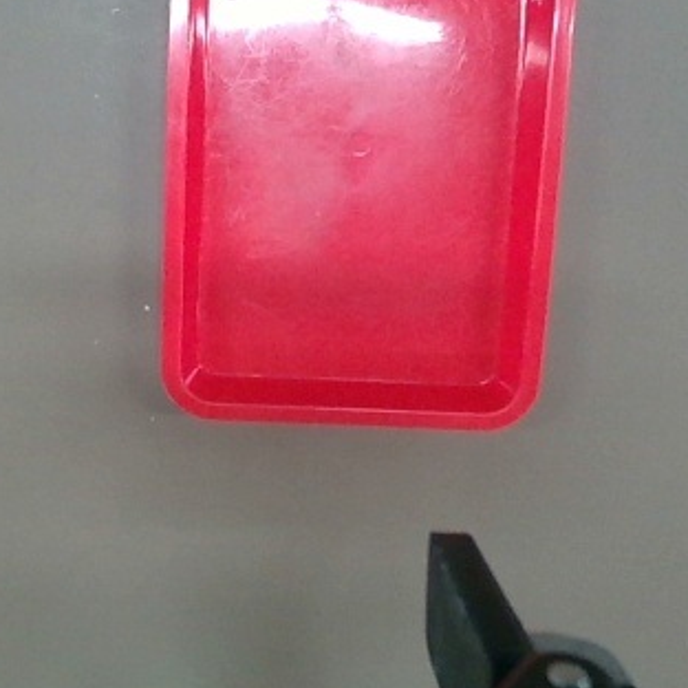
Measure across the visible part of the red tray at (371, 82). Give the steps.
Physical span: about 25.9 cm
Edge pixels: (167, 172), (557, 186)
Apparent span = sqrt((557 - 167)^2 + (186 - 172)^2) = 390 px
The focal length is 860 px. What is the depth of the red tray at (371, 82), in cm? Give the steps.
Depth = focal length * physical span / apparent span = 860 * 25.9 / 390 = 57.1 cm
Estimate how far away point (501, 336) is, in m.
0.610
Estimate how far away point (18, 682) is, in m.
0.671
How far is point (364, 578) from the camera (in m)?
0.649
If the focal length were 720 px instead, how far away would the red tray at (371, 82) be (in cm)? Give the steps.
Depth = focal length * physical span / apparent span = 720 * 25.9 / 390 = 47.8 cm
